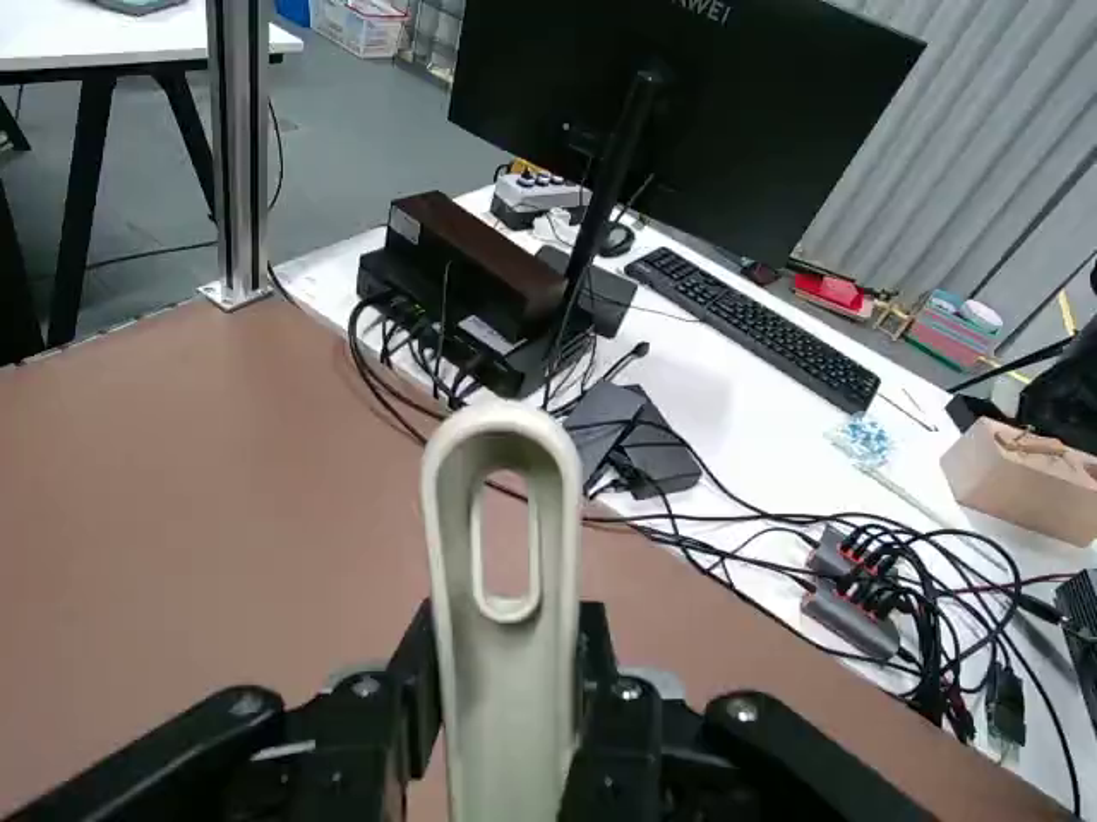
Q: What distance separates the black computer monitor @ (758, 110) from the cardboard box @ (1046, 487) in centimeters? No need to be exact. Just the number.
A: 62
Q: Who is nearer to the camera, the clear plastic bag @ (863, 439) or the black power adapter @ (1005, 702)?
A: black power adapter
